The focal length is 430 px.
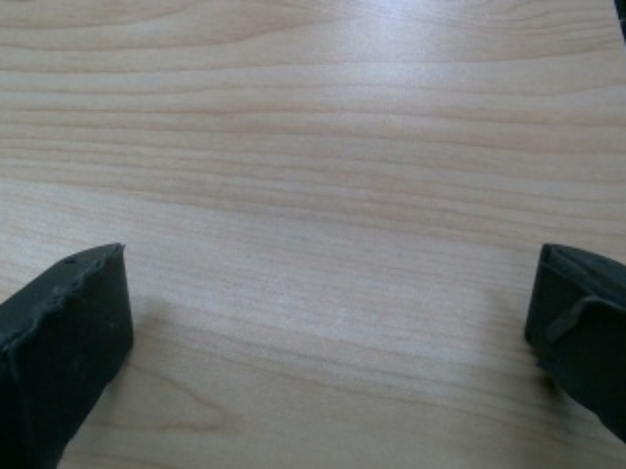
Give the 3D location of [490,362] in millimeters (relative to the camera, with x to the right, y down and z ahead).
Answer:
(42, 30, 103)

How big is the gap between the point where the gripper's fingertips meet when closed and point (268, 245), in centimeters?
1.6

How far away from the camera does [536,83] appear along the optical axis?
143mm

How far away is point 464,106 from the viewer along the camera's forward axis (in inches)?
5.46

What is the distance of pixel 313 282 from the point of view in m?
0.110

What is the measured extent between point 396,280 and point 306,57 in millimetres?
85

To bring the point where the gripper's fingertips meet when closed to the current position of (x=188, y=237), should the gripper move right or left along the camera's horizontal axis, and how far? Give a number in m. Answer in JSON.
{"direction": "left", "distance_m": 0.038}

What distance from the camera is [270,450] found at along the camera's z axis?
3.65 inches

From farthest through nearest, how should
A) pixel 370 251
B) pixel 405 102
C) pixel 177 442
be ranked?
pixel 405 102, pixel 370 251, pixel 177 442

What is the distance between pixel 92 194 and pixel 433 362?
4.09 inches

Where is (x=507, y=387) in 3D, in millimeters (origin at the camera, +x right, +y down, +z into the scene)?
(45, 36, 100)

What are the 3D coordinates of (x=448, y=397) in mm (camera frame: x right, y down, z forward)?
(31, 37, 99)

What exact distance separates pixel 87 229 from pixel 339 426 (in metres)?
0.085

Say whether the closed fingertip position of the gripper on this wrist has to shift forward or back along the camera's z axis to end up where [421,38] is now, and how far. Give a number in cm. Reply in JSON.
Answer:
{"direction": "forward", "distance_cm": 3.9}

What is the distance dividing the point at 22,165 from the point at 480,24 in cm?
16.2

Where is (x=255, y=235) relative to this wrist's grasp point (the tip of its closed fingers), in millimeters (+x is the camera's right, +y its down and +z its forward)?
(-19, -6, 3)

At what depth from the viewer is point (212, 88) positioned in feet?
0.462

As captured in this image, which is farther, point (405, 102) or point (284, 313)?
point (405, 102)

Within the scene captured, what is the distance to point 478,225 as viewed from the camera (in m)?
0.119

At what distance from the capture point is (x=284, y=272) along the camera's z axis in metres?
0.111

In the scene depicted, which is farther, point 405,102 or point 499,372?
point 405,102

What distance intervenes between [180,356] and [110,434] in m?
0.022

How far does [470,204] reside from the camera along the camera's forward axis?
122 millimetres

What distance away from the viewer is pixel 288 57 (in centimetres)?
14.8

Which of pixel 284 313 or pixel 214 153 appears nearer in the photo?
pixel 284 313

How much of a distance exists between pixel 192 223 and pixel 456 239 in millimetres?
73

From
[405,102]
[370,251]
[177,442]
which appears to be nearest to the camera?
[177,442]
